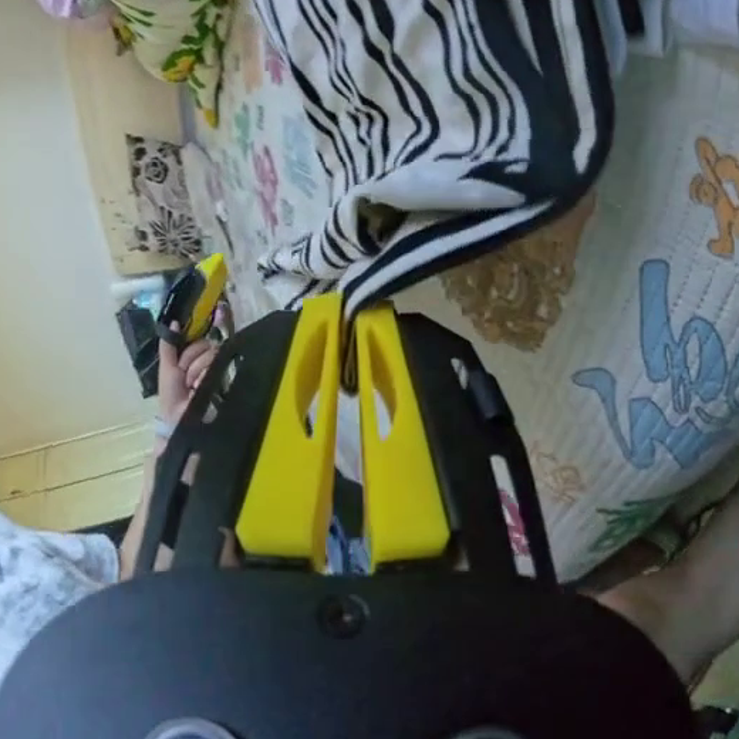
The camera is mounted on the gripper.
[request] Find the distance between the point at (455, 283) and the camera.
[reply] Approximately 0.401 m.
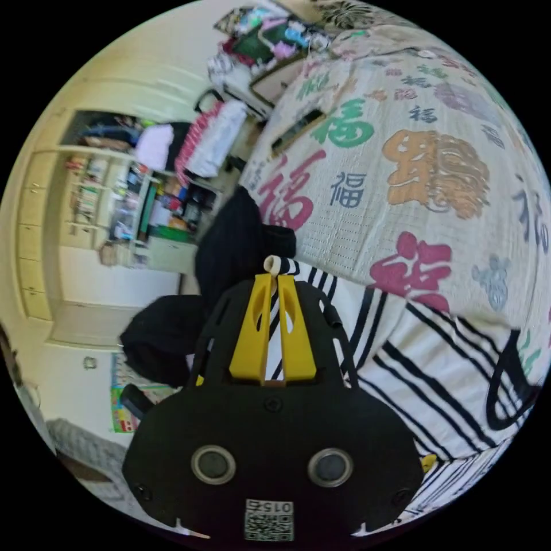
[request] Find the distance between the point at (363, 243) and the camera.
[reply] Approximately 0.192 m.
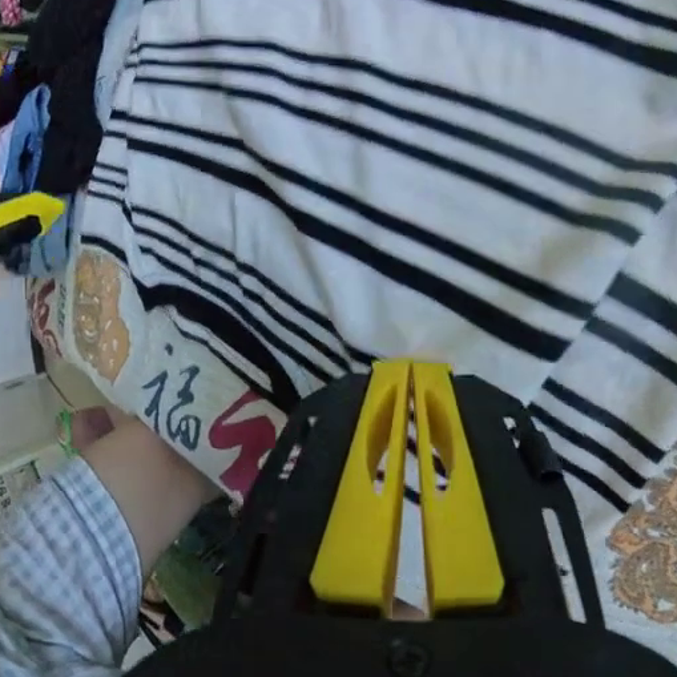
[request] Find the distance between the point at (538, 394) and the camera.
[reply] Approximately 0.169 m.
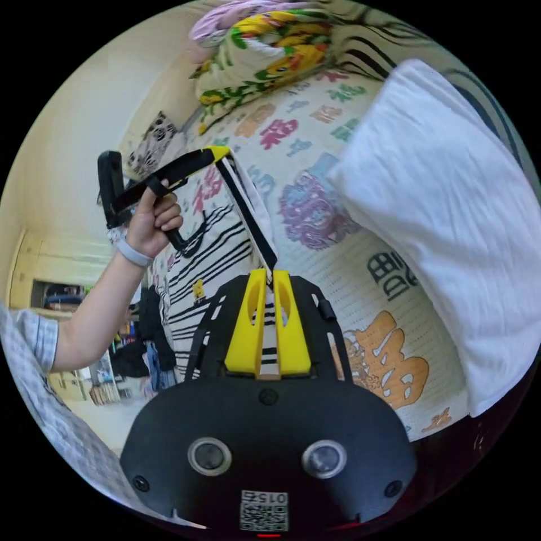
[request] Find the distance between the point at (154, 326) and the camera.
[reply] Approximately 0.636 m.
